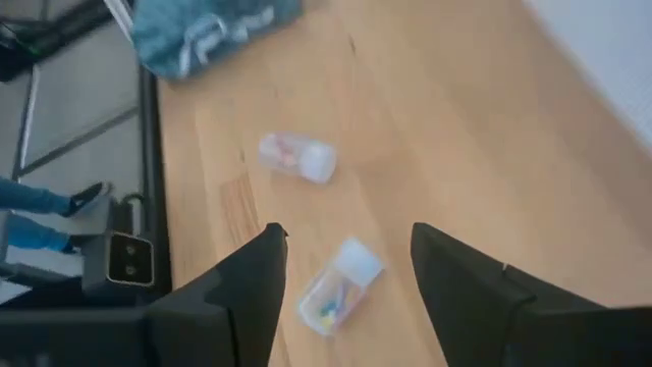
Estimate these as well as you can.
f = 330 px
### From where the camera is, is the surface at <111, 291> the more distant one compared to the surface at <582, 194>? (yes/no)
yes

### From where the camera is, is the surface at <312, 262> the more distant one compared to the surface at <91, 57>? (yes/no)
no

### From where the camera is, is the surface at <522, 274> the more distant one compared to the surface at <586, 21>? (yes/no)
no

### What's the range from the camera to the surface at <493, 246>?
21.4 cm

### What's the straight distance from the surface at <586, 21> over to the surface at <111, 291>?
40.8 cm

